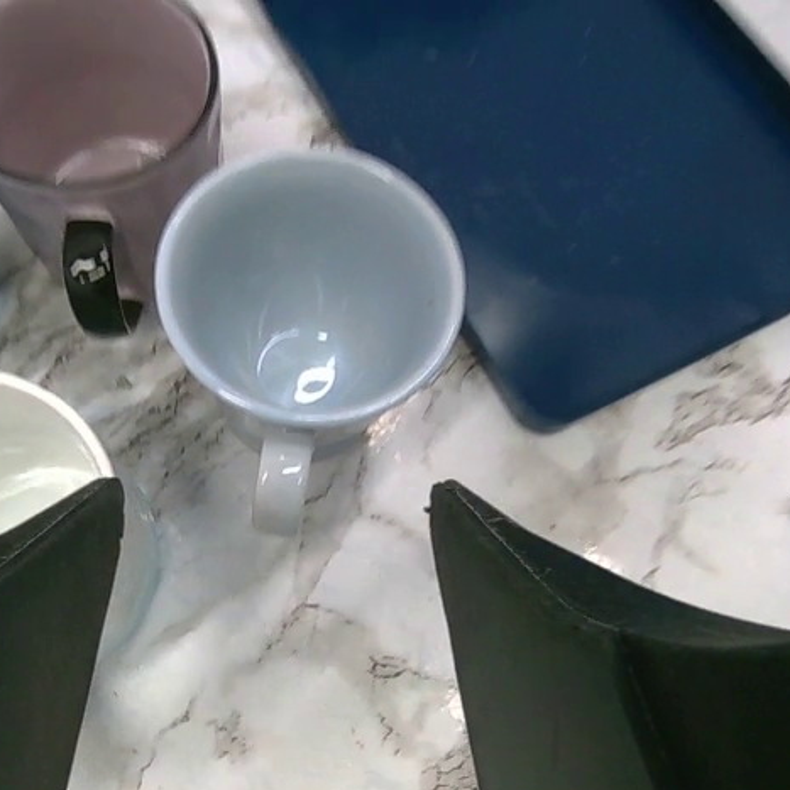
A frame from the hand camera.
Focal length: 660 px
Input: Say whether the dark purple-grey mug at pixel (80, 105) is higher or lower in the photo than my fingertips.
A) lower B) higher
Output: B
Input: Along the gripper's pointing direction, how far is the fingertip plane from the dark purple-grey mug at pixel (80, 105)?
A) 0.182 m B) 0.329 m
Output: A
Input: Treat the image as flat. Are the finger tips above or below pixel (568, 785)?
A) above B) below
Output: A
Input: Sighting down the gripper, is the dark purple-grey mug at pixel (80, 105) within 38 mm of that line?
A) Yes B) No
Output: B
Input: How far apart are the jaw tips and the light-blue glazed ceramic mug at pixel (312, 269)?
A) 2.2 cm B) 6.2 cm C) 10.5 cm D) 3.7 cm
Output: C
